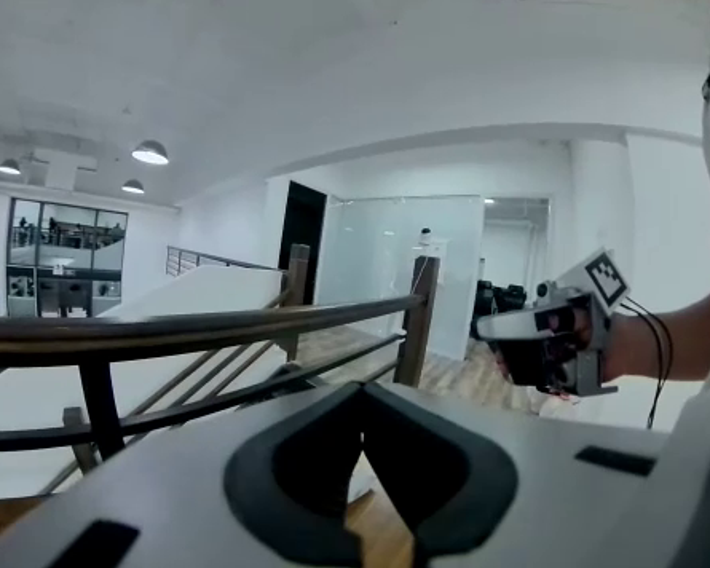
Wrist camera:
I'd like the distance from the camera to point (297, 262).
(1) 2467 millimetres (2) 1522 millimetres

1

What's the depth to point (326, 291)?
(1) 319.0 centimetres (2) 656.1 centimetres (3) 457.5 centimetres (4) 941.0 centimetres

3

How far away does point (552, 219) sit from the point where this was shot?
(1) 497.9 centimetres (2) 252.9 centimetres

2

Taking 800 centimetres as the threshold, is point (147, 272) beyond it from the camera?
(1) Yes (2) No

2

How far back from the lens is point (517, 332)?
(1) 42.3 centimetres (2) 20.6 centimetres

2

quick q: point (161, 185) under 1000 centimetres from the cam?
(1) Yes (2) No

1

